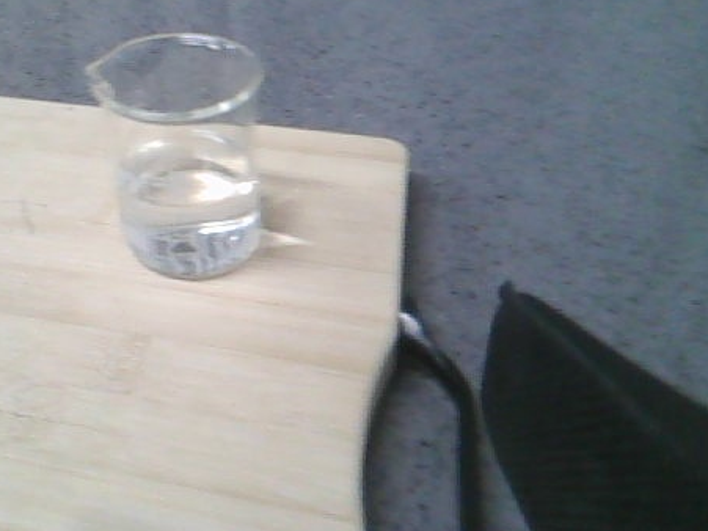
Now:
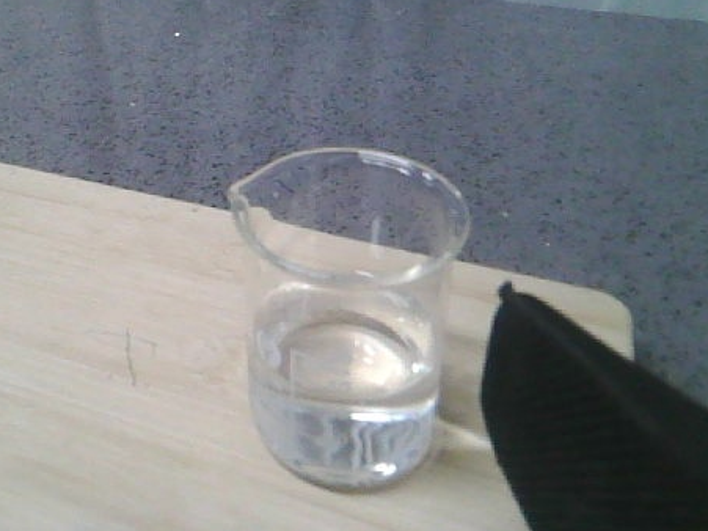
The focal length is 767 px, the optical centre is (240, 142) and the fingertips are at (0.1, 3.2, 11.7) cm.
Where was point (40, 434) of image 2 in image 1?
out of view
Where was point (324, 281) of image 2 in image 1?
[162, 126]
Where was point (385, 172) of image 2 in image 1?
[201, 48]
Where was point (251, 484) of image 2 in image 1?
[129, 283]
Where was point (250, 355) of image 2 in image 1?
[120, 200]
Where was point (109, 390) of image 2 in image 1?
[12, 238]
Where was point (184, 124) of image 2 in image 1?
[56, 45]
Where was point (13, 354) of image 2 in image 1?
out of view
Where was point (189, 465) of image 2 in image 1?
[80, 277]
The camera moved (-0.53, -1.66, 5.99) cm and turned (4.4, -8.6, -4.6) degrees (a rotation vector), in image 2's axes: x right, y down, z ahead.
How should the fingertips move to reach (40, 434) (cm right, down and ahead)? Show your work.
Same point in image 1: out of view, so can't triangulate
Estimated depth: about 18.6 cm
Right of the camera = (x - centre x) * depth / focal length = (40 - 240) * 18.6 / 767 = -4.9 cm
Down from the camera = (y - centre y) * depth / focal length = (434 - 142) * 18.6 / 767 = 7.1 cm
From the fingertips = (right, down, depth) - fingertips = (-4.9, 7.1, 18.6) - (0.1, 3.2, 11.7) = (-5.0, 3.9, 6.9) cm
Between the fingers? no
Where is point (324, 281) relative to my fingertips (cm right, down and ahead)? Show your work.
Same point in image 1: (162, 126)
Lens distortion: small
With the camera's turn undone = (162, 126) rotated by (-4.4, 8.6, 4.6) degrees = (276, 183)
Shift in y = 183 - 281 = -98 px
Pixels from centre = 183 - 142 = 41 px
Depth = (focal length * move down - pixels from centre * move ahead) / shift = (767 * (-1.66) - 41 * 5.99) / (-98) = (-1273.22 - 245.59) / (-98) = -1518.81 / (-98) = 15.5 cm
Right of the camera = (x - centre x) * depth / focal length = (324 - 240) * 15.5 / 767 = 1.7 cm
Down from the camera = (y - centre y) * depth / focal length = (281 - 142) * 15.5 / 767 = 2.8 cm
From the fingertips = (right, down, depth) - fingertips = (1.7, 2.8, 15.5) - (0.1, 3.2, 11.7) = (1.6, -0.4, 3.8) cm
Between the fingers? no
